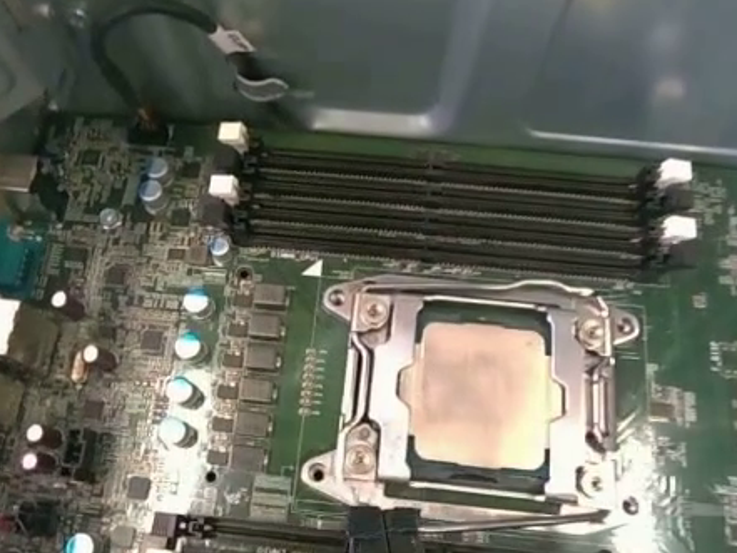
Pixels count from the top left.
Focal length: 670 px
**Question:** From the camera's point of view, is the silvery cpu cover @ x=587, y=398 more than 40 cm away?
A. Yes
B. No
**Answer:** B

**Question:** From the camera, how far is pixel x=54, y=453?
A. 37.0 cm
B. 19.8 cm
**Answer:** B

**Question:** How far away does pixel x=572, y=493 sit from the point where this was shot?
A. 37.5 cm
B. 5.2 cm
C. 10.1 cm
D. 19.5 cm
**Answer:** D

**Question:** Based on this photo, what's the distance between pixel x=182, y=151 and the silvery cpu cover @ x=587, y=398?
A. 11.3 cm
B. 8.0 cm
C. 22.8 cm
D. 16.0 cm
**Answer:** D

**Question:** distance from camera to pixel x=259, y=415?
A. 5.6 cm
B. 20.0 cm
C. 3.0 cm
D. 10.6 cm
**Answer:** B

